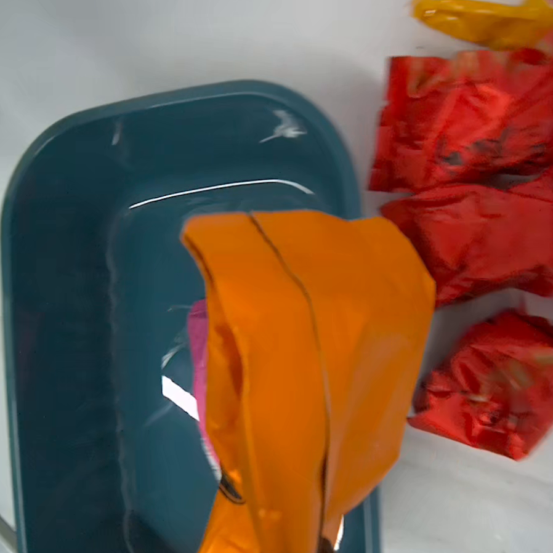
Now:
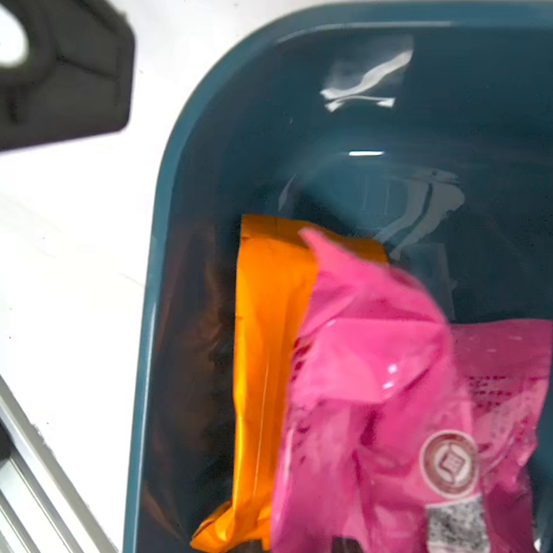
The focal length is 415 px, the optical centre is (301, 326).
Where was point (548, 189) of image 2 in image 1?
[265, 195]
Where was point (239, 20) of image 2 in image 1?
hidden
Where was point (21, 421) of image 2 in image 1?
out of view
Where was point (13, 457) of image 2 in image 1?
out of view
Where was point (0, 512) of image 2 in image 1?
out of view
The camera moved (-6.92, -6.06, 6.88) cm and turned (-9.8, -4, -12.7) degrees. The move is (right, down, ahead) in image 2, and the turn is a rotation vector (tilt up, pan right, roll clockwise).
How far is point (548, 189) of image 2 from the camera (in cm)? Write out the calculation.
In image 1: (265, 195)
Lens distortion: small, but non-square pixels can throw off triangulation
Depth ≈ 14.1 cm
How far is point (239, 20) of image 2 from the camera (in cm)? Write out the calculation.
In image 1: hidden, so can't triangulate
Depth ≈ 16.6 cm
